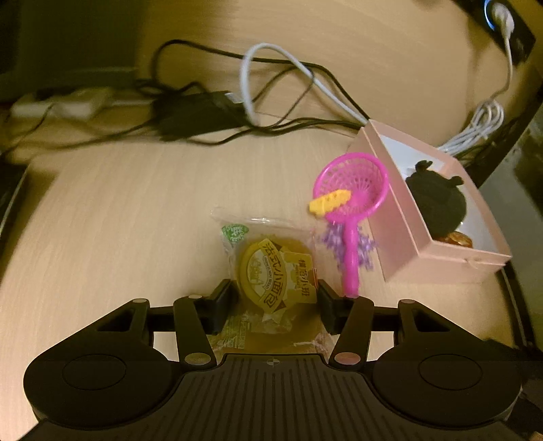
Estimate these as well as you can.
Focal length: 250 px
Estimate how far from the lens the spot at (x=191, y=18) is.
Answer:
232 millimetres
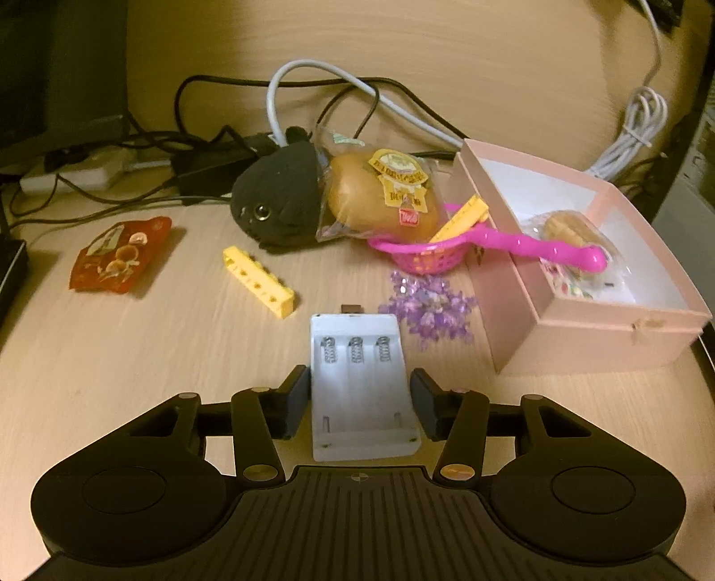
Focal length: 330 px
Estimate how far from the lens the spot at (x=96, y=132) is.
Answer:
165 millimetres
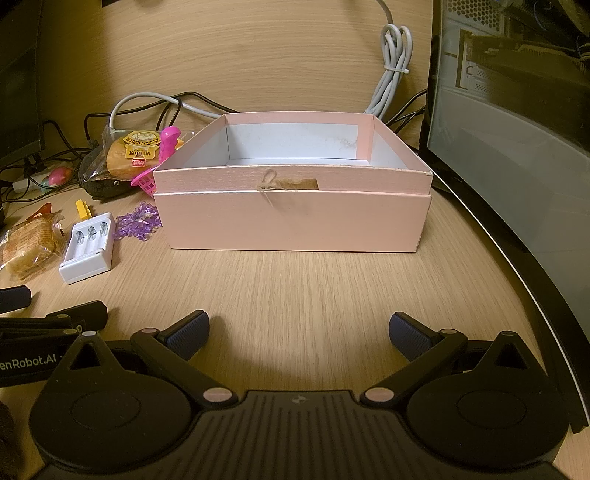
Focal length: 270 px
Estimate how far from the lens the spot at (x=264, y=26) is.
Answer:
293 millimetres
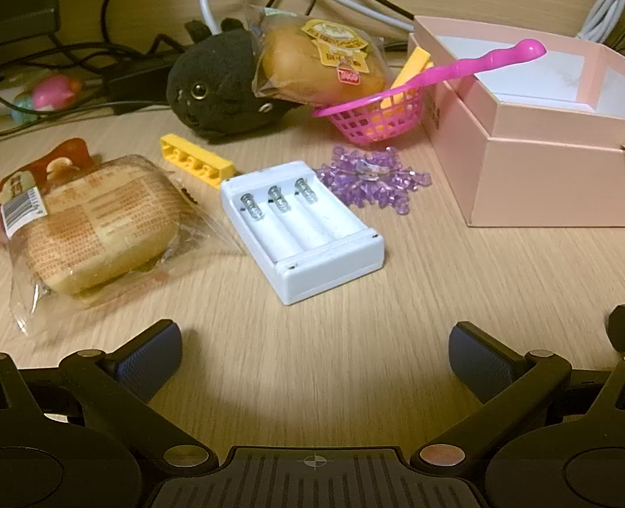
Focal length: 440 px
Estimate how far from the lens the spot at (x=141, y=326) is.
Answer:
167 millimetres
